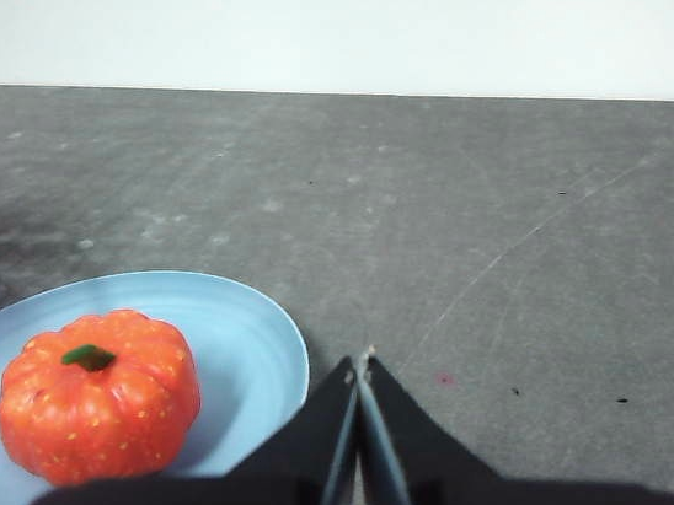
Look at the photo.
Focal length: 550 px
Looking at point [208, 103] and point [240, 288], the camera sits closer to point [240, 288].
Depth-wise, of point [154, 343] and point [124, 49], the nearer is point [154, 343].
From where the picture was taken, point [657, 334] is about 31.6 cm away.
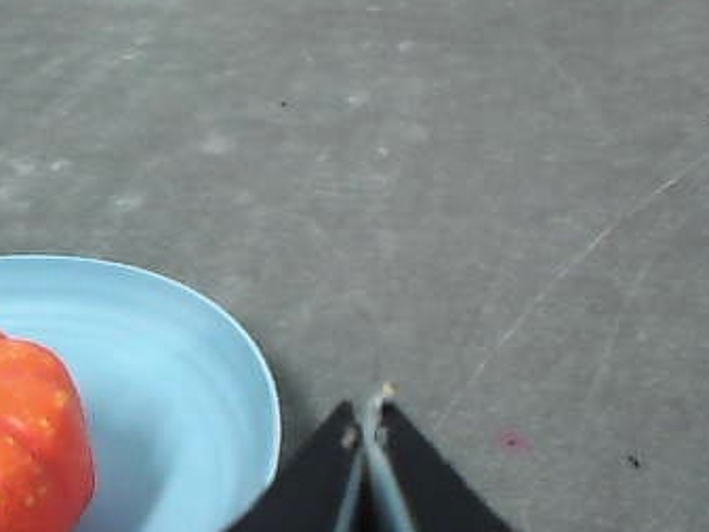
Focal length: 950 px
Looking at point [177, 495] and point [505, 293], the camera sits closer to point [177, 495].
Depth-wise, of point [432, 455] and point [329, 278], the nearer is point [432, 455].
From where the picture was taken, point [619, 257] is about 38.1 cm away.
